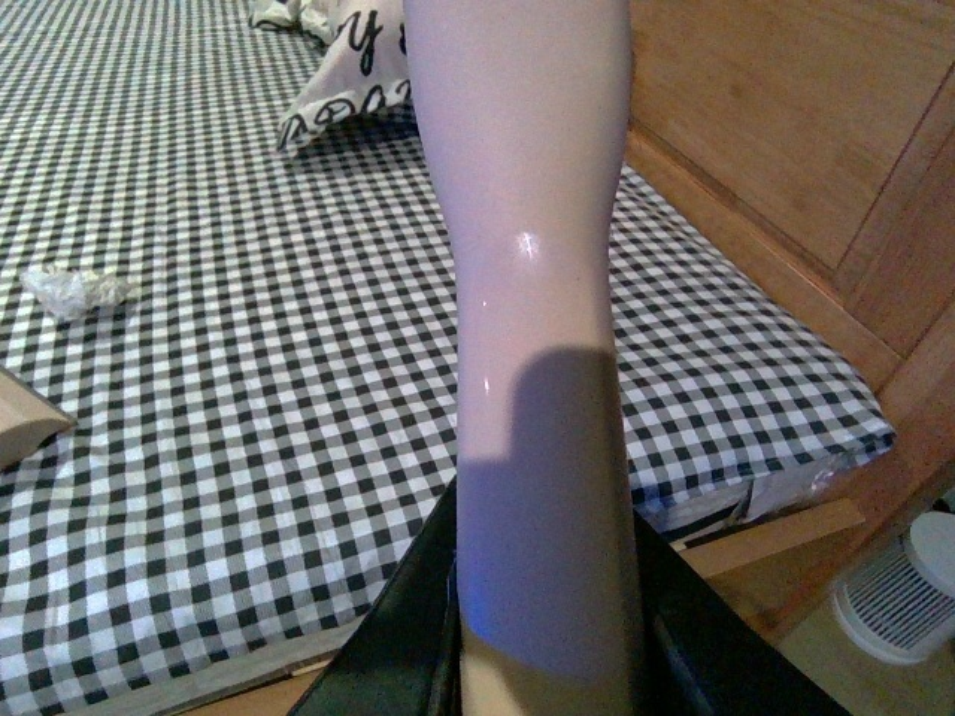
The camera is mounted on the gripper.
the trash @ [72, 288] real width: 3.8 centimeters
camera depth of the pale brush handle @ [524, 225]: 8.3 centimeters
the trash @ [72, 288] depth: 45.9 centimeters
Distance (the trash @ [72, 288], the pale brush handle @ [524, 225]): 49.8 centimeters
